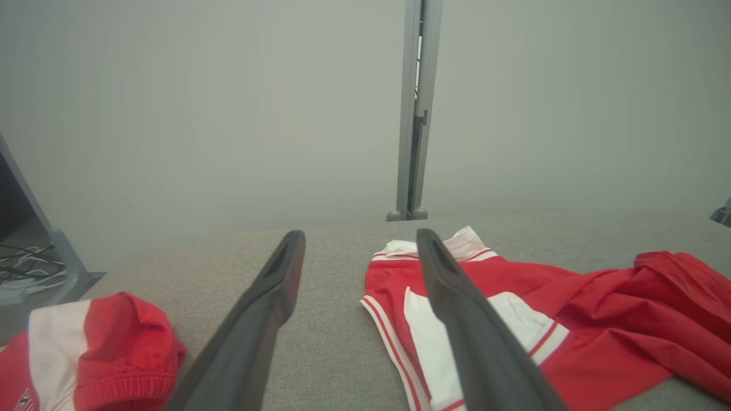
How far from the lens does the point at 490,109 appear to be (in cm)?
65.6

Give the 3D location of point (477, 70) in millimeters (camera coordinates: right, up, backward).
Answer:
(250, 328, -614)

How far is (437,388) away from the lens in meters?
0.20

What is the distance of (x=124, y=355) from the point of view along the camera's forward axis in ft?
0.65

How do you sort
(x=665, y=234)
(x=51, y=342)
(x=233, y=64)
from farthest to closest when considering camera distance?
(x=233, y=64)
(x=665, y=234)
(x=51, y=342)

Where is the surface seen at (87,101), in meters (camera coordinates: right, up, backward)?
(-0.613, 0.259, -0.594)

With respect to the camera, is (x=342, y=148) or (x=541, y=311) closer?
(x=541, y=311)

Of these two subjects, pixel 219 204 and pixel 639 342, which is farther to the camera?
pixel 219 204

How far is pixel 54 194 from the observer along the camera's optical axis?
699 millimetres

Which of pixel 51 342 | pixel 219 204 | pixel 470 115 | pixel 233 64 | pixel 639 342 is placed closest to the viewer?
pixel 51 342

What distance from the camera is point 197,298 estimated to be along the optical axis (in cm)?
32.5

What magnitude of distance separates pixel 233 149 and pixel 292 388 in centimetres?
59.2

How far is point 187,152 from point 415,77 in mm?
561

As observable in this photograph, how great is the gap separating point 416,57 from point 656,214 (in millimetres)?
555

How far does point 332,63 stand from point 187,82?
31.4 centimetres

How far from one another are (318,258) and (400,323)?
169 millimetres

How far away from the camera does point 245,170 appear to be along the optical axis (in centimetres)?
69.5

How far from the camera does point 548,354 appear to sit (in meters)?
0.22

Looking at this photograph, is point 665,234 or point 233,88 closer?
point 665,234

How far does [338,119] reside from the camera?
2.121 ft

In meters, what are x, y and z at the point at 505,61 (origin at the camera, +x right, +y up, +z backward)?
(0.310, 0.345, -0.606)

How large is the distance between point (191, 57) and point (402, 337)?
0.67 meters

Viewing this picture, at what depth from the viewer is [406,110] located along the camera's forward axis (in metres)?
0.65
